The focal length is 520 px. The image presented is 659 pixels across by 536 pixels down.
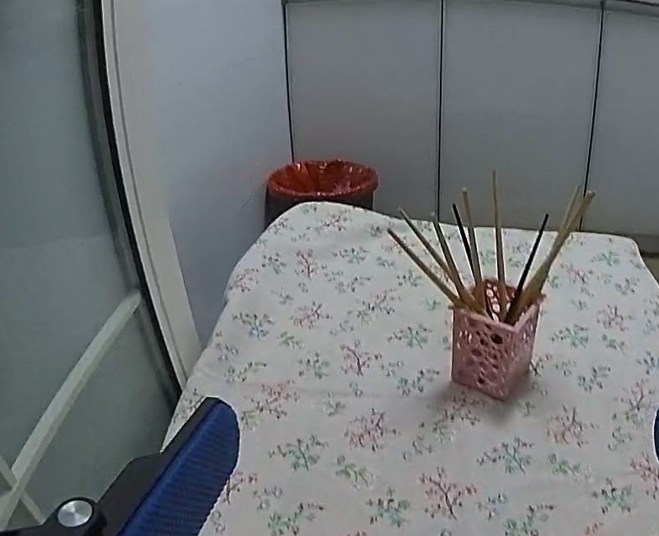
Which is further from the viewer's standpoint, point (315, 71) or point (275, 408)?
point (315, 71)

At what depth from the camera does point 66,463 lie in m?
0.379

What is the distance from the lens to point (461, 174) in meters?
1.341

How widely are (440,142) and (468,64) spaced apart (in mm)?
220

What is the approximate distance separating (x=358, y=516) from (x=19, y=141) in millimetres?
413

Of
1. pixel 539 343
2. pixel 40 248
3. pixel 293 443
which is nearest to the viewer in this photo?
pixel 40 248

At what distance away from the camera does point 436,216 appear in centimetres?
141.9

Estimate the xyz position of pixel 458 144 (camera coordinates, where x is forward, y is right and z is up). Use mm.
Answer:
(1306, 330, 326)

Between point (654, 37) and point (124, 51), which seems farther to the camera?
point (654, 37)

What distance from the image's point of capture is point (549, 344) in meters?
0.592

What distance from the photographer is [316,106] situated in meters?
1.339

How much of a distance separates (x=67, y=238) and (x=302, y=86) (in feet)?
3.350

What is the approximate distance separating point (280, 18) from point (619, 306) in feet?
3.449

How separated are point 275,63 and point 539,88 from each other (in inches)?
26.39

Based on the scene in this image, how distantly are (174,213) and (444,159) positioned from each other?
0.783 metres

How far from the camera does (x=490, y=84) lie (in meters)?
1.207

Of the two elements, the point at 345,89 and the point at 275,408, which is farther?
the point at 345,89

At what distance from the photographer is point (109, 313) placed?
48.6cm

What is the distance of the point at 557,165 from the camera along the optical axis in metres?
1.268

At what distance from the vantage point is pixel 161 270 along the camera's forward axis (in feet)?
1.826

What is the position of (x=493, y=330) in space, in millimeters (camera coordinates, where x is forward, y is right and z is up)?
(491, 160, -63)

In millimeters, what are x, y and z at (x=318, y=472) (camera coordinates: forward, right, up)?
(469, -17, -193)

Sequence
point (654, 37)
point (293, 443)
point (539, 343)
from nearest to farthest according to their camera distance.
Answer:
point (293, 443) < point (539, 343) < point (654, 37)
